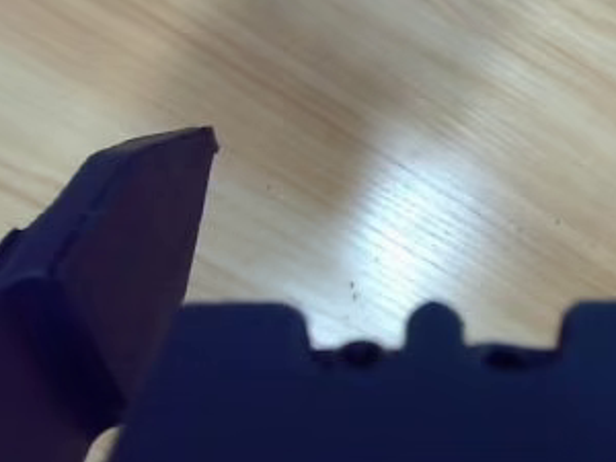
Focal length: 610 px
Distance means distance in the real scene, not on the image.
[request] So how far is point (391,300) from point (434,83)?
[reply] about 0.095 m
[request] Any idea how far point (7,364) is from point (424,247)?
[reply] about 0.201 m
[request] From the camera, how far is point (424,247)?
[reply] about 0.261 m
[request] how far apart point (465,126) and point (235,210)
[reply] about 0.102 m
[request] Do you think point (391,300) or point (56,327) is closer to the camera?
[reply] point (56,327)
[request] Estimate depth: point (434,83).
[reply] about 0.246 m
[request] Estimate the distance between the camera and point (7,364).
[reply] about 0.078 m
